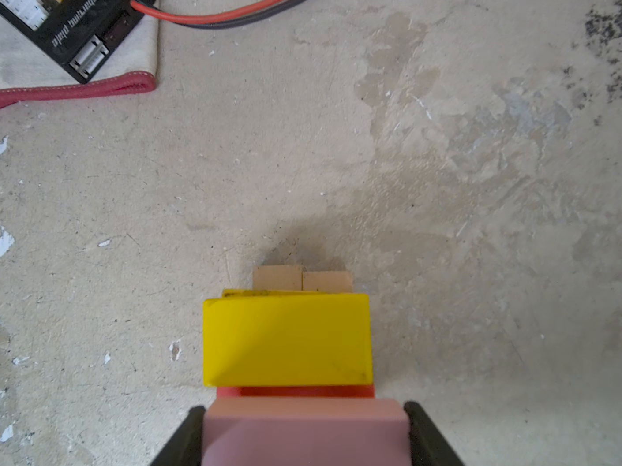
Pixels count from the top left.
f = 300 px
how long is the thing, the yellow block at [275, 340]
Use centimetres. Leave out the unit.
6
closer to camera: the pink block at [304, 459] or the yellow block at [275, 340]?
pink block
